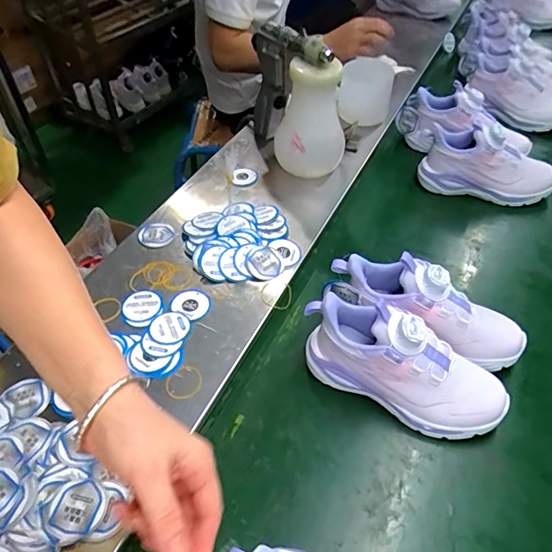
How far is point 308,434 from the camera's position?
477 mm

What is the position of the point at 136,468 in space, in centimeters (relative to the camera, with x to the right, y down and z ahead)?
(-8.8, 12.2, 28.8)

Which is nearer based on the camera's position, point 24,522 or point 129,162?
point 24,522

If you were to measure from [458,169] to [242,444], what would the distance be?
510 millimetres

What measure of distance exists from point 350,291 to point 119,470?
30.8cm

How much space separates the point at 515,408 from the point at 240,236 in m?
0.38

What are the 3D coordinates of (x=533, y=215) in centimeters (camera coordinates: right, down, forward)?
(38.6, -9.0, 68.4)

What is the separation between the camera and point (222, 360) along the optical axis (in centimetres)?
51.0

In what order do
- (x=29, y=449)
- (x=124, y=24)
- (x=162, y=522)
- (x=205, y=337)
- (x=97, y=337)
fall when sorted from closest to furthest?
(x=162, y=522), (x=97, y=337), (x=29, y=449), (x=205, y=337), (x=124, y=24)

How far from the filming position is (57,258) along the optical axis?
361mm

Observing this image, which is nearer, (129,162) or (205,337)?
(205,337)

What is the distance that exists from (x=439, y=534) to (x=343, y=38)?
0.89 metres

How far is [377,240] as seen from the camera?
67.9cm

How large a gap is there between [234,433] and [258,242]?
25.4 cm

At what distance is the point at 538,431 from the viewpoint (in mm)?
471

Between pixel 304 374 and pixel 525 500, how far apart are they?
0.24m

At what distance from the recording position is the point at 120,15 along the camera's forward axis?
183.6cm

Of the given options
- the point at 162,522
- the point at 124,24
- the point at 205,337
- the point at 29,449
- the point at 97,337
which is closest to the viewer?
the point at 162,522

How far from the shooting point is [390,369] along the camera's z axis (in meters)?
0.45

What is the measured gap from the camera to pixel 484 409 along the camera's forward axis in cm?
44.5

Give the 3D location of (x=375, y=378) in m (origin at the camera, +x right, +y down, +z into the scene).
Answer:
(0.101, 0.104, 0.462)

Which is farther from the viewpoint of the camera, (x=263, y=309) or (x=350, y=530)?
(x=263, y=309)

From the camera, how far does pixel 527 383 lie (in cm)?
50.7
